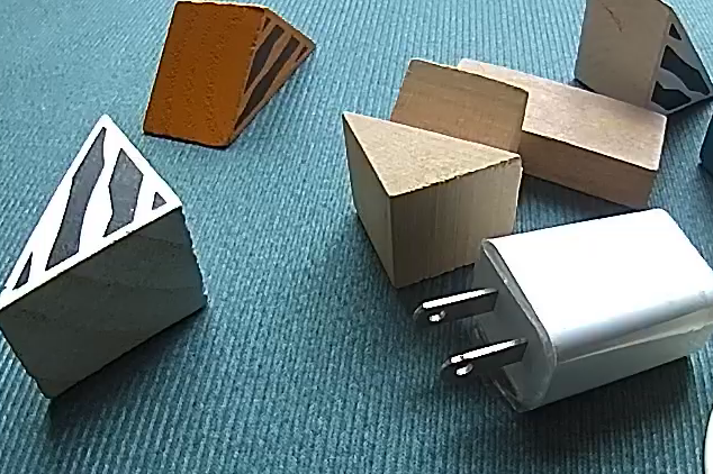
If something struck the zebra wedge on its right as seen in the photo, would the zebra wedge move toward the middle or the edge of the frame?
the edge
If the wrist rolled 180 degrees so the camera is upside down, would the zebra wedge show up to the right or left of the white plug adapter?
right
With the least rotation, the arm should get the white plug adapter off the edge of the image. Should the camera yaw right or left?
left
